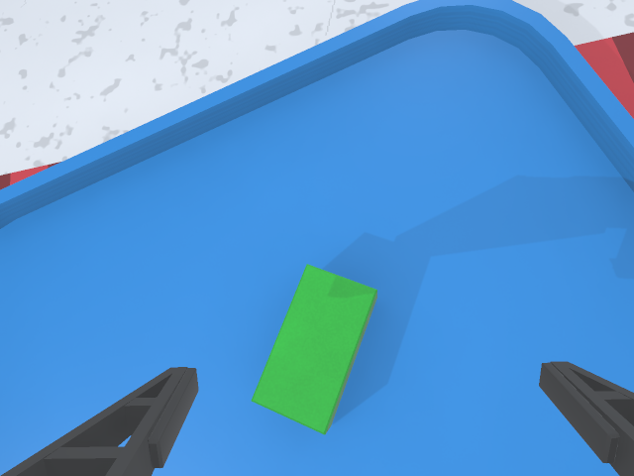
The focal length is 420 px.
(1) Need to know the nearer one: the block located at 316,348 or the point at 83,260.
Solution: The block located at 316,348
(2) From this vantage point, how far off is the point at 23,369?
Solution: 17 cm
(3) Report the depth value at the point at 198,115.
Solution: 18 cm
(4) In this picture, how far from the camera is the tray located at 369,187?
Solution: 17 cm
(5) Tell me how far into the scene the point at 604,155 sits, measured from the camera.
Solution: 16 cm
